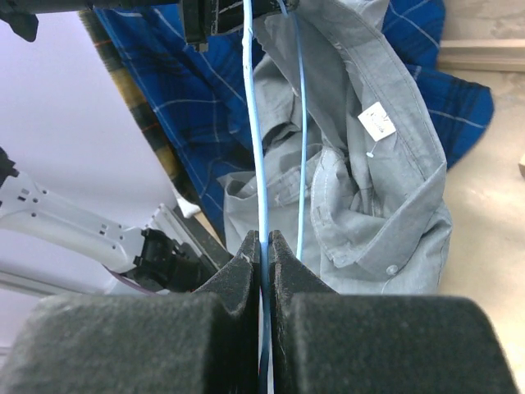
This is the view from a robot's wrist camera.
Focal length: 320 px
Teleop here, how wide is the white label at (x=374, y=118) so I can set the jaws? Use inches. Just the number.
0.9
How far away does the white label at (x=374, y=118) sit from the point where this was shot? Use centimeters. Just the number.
31.0
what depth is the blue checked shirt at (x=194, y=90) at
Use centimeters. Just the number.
46.4
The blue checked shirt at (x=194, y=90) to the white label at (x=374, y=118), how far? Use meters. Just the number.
0.272
